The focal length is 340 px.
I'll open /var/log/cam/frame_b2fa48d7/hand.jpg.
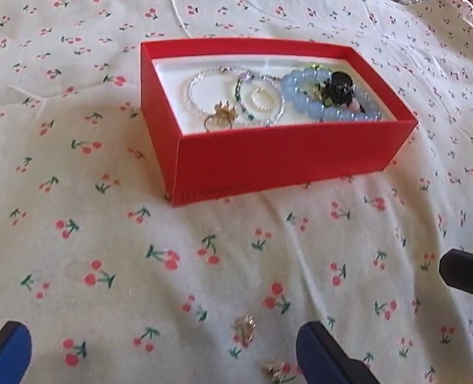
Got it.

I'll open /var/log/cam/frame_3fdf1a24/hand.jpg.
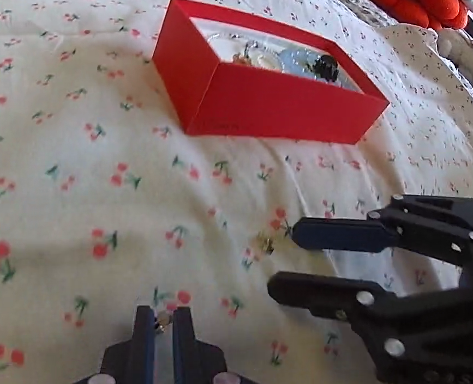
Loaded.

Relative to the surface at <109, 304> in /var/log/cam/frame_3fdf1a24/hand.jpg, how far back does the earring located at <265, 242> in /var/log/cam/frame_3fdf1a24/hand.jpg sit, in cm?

6

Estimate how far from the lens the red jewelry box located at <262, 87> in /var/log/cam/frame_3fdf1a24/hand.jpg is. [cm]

20

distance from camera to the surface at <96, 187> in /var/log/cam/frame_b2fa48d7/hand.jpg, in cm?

18

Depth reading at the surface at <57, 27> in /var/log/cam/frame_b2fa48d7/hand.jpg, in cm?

27

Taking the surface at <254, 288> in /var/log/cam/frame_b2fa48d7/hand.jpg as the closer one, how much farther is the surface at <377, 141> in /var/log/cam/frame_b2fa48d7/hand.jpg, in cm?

4

